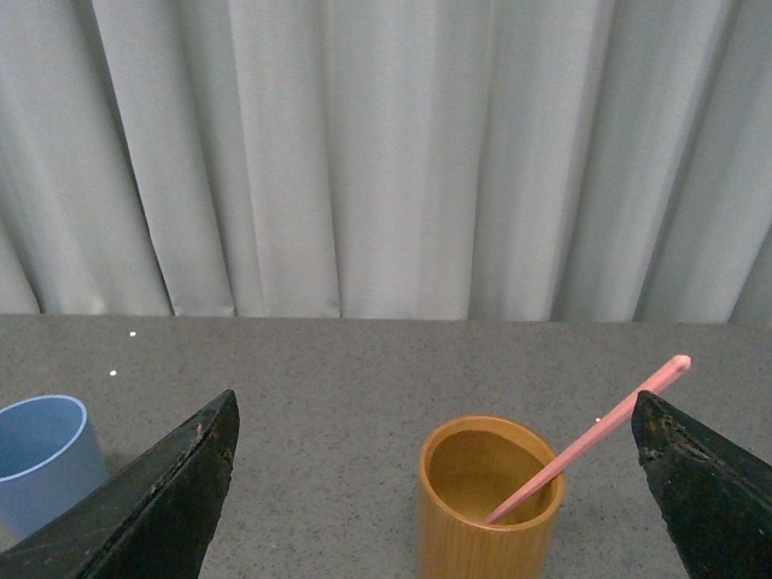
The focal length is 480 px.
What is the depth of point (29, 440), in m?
0.356
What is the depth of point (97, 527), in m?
0.064
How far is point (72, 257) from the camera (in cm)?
60.4
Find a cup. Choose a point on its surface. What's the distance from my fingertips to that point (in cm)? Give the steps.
Where the fingertips would meet: pixel (424, 403), depth ≈ 10.0 cm
Cup: pixel (478, 458), depth ≈ 32.1 cm
Ahead = object depth - fingertip depth = 32.1 - 10.0 = 22.1 cm
Right of the fingertips ≈ 5.3 cm
Down from the fingertips ≈ 8.7 cm
Total distance = √(ahead² + right² + down²) = √(22.1² + 5.3² + 8.7²) = 24.3 cm
